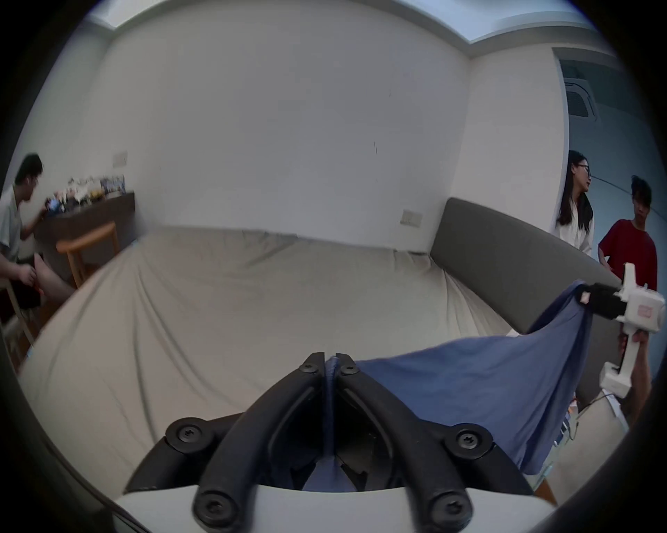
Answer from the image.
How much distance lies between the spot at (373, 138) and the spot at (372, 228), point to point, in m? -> My estimate is 0.599 m.
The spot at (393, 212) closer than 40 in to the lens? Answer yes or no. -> no
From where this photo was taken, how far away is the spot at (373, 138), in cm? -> Maybe 104.2 cm.
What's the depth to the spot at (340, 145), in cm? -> Close to 103.4 cm.
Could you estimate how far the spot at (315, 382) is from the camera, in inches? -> The camera is 3.1 in from the spot at (315, 382).
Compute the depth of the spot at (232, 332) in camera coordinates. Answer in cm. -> 47.0 cm or so.
